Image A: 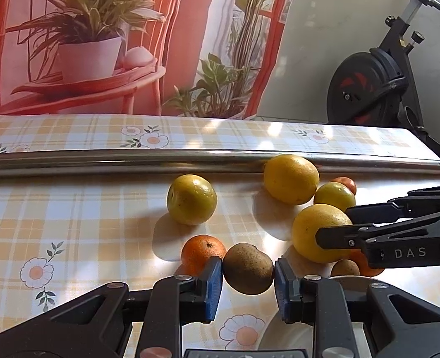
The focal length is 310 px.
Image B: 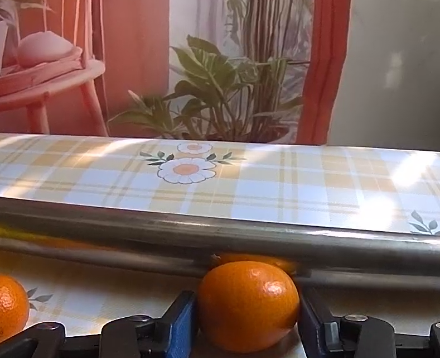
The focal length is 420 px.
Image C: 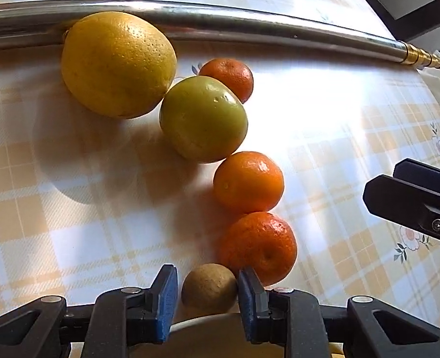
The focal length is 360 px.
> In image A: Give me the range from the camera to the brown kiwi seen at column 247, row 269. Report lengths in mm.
139
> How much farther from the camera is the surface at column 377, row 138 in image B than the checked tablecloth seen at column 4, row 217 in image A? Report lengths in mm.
1009
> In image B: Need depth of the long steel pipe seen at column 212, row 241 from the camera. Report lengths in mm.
177
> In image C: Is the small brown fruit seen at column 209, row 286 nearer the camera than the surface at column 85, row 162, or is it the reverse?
small brown fruit seen at column 209, row 286
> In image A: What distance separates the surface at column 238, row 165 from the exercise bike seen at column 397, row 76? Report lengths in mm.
1064
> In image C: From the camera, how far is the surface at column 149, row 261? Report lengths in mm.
174
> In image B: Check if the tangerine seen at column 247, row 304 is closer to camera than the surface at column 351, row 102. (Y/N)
Y
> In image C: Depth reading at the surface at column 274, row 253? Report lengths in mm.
173
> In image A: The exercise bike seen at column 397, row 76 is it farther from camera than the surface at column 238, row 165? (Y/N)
Y
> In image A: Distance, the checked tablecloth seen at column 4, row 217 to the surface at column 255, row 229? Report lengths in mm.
258
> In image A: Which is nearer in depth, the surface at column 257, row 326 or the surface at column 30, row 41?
surface at column 257, row 326
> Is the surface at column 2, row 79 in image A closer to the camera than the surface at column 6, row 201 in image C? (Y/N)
N
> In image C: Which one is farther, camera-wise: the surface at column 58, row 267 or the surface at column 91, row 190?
surface at column 91, row 190
